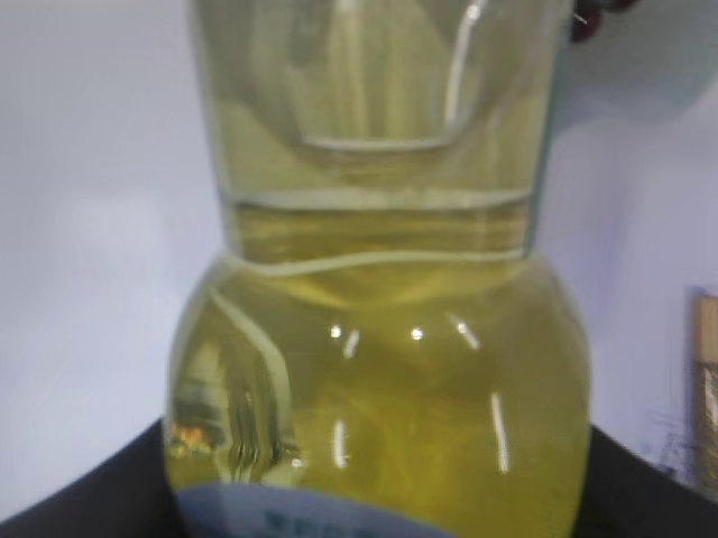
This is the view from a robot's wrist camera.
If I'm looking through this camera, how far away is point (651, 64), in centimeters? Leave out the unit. 27.9
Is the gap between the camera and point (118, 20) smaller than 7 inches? no
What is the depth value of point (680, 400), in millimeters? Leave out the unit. 292
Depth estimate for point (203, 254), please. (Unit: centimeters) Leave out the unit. 28.1
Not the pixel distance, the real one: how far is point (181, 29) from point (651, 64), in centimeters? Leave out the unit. 23.4
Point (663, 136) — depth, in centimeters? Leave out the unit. 28.3
